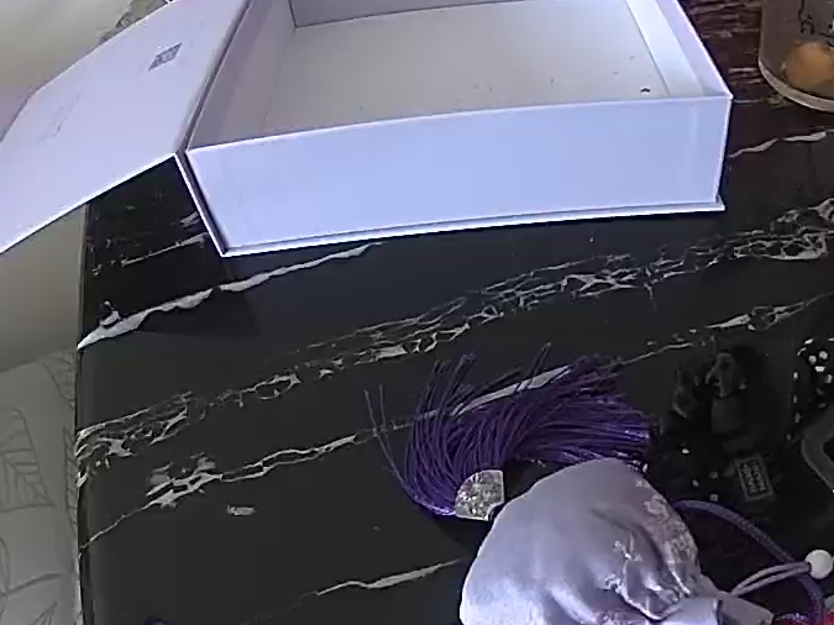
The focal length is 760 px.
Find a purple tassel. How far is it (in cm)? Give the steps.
Pixel: (466, 431)
Opposite edges: (393, 470), (615, 381)
Apparent span = sqrt((615 - 393)^2 + (470 - 381)^2) = 239 px
Real span: about 8.5 cm
Distance = focal length * real span / apparent span = 760 * 8.5 / 239 = 27.0 cm
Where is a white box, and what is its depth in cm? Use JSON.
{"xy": [487, 74], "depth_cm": 39.4}
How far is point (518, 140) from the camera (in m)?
0.289
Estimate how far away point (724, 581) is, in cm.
19.0
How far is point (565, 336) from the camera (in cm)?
28.7
